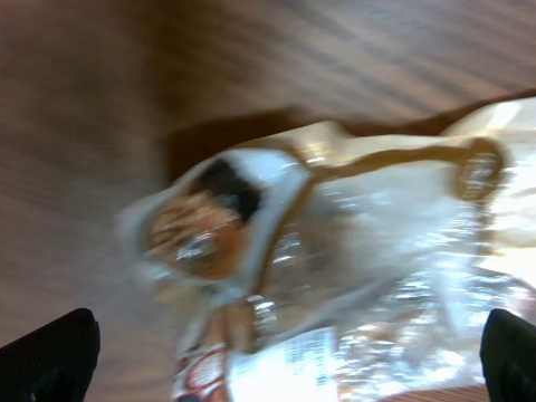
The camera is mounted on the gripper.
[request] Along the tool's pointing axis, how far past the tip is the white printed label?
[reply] About 2.5 centimetres along the axis.
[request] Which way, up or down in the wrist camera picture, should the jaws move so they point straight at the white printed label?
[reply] That's a move down.
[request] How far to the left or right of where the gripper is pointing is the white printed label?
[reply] Probably 0.2 centimetres right.
